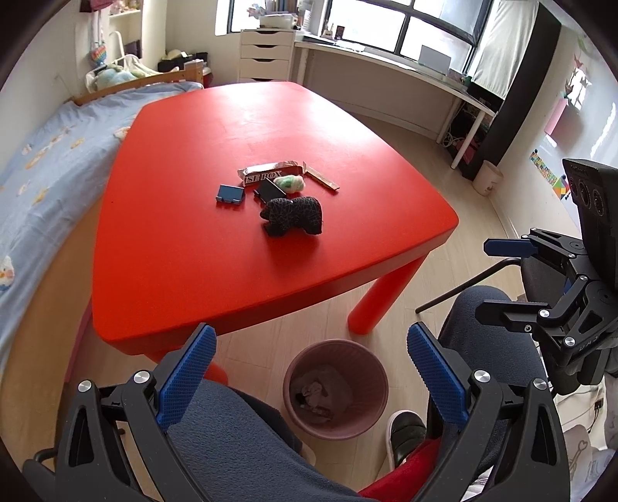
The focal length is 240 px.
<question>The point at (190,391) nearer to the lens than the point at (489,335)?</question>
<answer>yes</answer>
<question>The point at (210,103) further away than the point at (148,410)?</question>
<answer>yes</answer>
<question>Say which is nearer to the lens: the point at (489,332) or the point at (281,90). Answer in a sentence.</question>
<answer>Weighing the point at (489,332) against the point at (281,90) for camera distance, the nearer is the point at (489,332).</answer>
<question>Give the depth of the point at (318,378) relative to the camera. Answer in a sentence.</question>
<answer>From where the picture was taken, the point at (318,378) is about 22.9 inches away.</answer>
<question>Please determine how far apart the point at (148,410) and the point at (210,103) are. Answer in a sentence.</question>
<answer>Measured in 3D, the distance from the point at (148,410) to the point at (210,103) is 25.4 inches.</answer>
